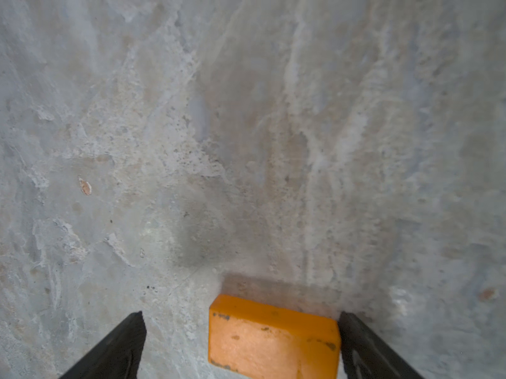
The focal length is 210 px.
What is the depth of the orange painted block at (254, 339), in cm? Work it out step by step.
Real size ≈ 5.6 cm
Edges: (209, 329), (338, 359)
Size in pixels = √((338 − 209)² + (359 − 329)²) = 132 px
Depth = focal length × real size / size in pixels = 210 × 5.6 / 132 = 8.9 cm
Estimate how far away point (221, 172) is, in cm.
10.5
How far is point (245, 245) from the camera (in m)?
0.106
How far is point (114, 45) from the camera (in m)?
0.115
